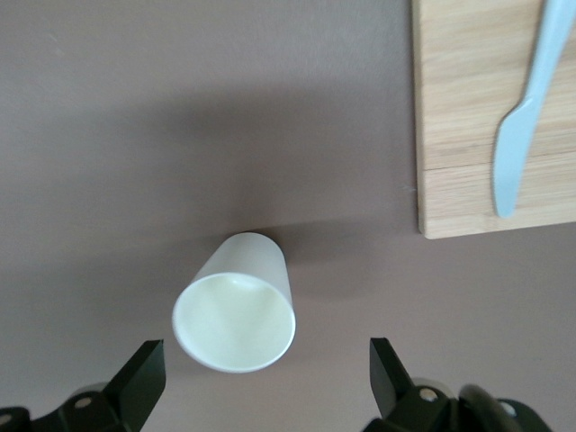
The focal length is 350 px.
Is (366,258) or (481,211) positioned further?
(366,258)

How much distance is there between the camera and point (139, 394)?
0.124 metres

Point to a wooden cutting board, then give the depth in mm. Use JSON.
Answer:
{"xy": [468, 108], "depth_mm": 228}

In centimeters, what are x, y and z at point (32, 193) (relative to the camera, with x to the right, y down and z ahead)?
(-20.3, -1.9, 27.2)

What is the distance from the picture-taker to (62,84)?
9.51 inches

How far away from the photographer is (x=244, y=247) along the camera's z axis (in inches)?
9.73

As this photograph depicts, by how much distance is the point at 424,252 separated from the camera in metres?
0.280

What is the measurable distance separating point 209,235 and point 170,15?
0.514ft

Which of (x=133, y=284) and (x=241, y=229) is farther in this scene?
(x=133, y=284)

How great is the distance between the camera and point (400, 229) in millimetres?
274

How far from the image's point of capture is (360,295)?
29.7cm

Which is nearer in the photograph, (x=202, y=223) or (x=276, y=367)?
(x=202, y=223)

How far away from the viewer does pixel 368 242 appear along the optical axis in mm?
279

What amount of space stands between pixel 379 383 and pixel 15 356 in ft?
1.207

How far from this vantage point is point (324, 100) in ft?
0.789

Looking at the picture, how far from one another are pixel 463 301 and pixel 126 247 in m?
0.288

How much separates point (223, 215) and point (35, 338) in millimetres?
226

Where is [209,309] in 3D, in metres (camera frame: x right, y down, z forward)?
(-0.054, 0.062, 0.235)
